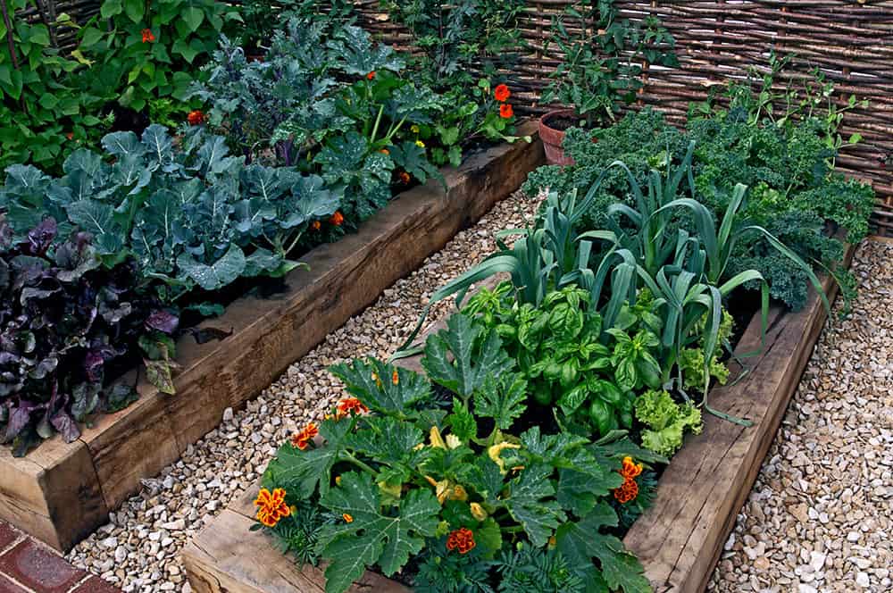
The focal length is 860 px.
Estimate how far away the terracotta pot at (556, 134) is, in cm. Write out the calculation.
Edge pixels: (557, 109), (555, 165)
Actual span ≈ 28.3 cm
Span in pixels = √((557 − 555)² + (165 − 109)²) = 56 px
Depth = focal length × actual span / span in pixels = 860 × 28.3 / 56 = 434.6 cm
